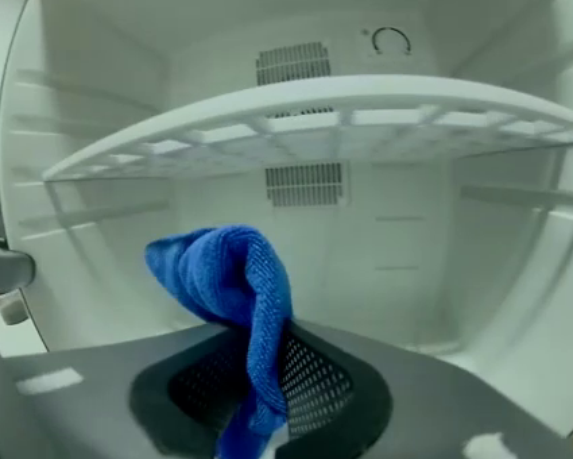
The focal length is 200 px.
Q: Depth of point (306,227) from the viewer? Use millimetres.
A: Roughly 245 millimetres.
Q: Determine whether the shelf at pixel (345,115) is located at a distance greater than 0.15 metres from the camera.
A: No.
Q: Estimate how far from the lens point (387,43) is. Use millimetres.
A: Roughly 173 millimetres.
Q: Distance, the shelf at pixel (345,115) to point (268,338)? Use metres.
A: Roughly 0.087 metres.
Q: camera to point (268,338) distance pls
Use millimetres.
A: Roughly 67 millimetres.
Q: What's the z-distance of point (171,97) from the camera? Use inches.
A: Roughly 8.9 inches.
